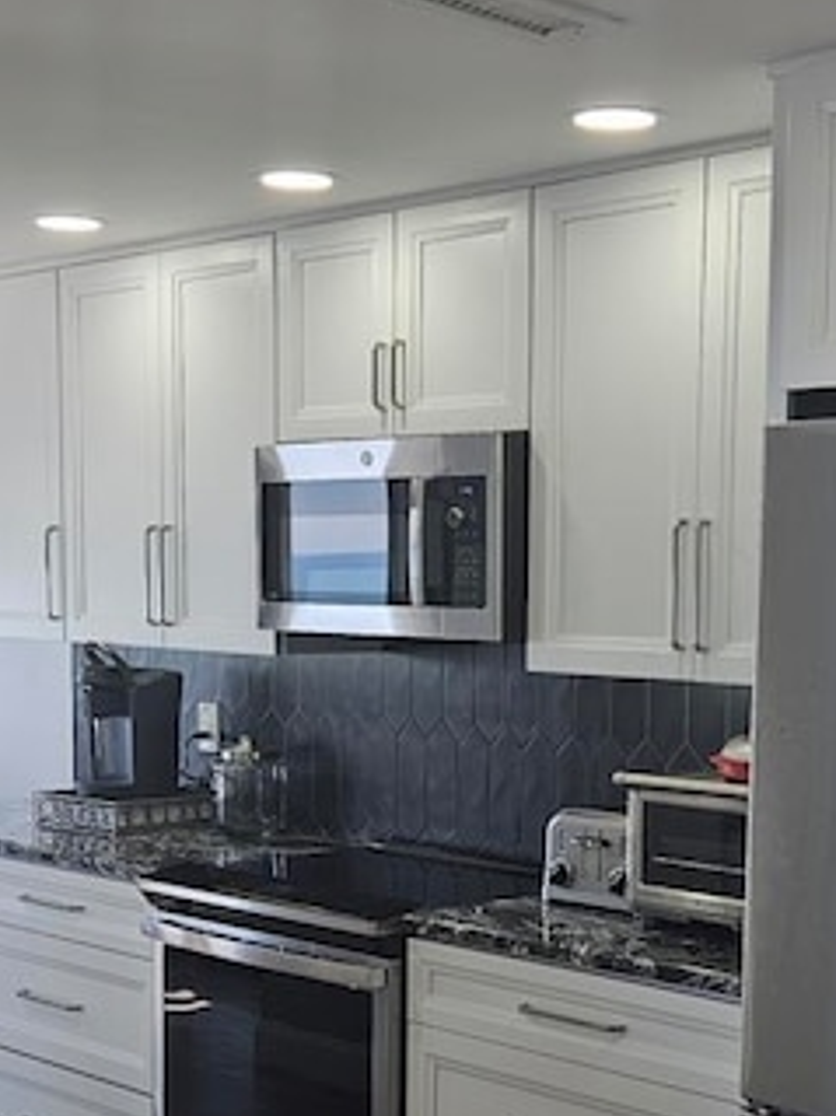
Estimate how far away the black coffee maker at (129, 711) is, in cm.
457.2
